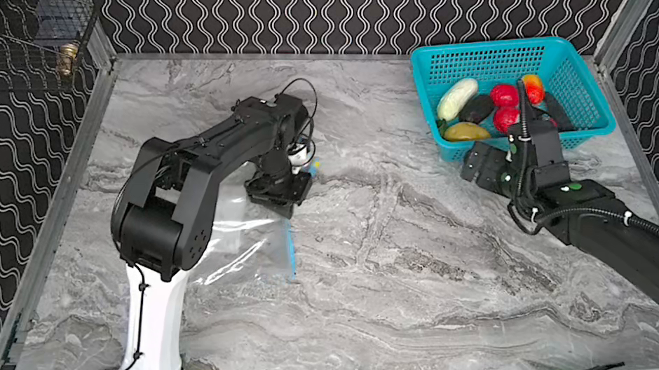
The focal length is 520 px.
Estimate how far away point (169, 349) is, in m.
0.645
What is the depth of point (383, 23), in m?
1.207
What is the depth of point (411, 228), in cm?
95.9
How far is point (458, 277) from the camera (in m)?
0.908
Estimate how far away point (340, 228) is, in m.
0.960
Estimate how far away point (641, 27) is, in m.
1.144
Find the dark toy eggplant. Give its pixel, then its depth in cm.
(476, 110), 108.2 cm
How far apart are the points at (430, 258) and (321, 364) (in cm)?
26.0
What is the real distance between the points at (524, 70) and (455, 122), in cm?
22.5
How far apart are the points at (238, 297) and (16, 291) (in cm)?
41.0
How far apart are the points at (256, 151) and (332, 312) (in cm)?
33.4
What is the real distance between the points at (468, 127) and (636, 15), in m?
0.460
